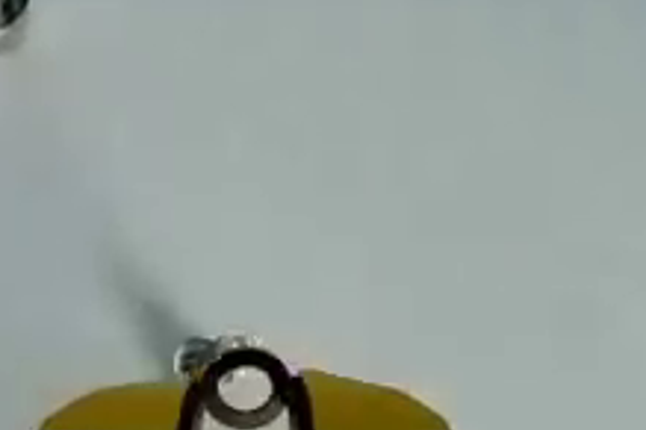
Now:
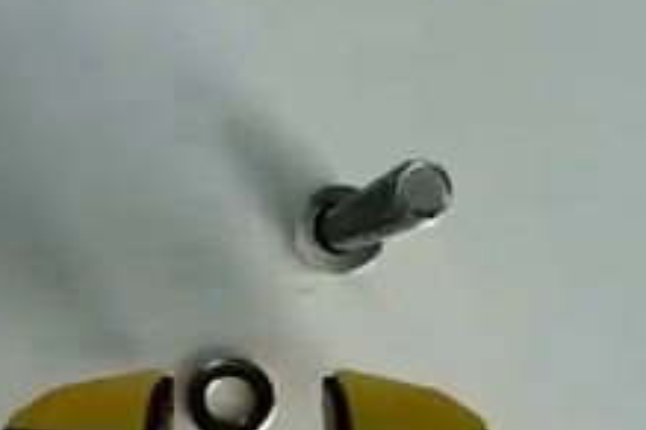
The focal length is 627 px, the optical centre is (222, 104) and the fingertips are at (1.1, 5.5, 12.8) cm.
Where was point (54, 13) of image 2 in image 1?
[14, 187]
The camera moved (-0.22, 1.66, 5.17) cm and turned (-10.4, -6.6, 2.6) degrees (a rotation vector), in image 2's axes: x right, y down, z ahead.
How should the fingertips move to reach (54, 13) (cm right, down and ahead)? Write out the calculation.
In image 1: (14, 187)
Lens distortion: too large to triangulate
Depth by eye ≈ 14.8 cm
Right of the camera = (x − centre x) × depth ÷ focal length = (54 − 222) × 14.8 ÷ 627 = -4.0 cm
Down from the camera = (y − centre y) × depth ÷ focal length = (13 − 104) × 14.8 ÷ 627 = -2.1 cm
From the fingertips = (right, down, depth) − fingertips = (-4.0, -2.1, 14.8) − (1.1, 5.5, 12.8) = (-5.1, -7.6, 2.0) cm
Between the fingers? no
